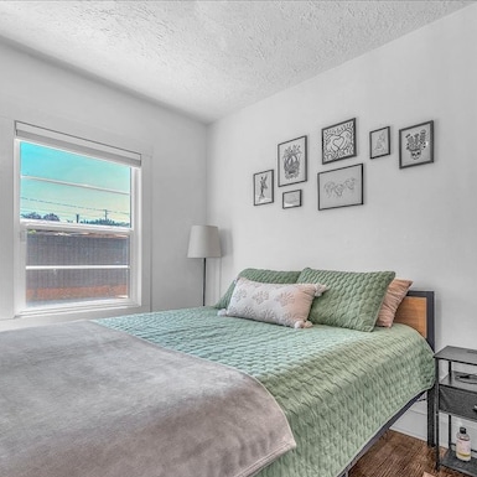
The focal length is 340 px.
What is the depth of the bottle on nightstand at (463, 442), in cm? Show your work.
Opposite edges: (463, 426), (463, 461)
True size ≈ 18.5 cm
Apparent size = 461 − 426 = 35 px
Distance from the camera = focal length × true size / apparent size = 340 × 18.5 / 35 = 179.7 cm
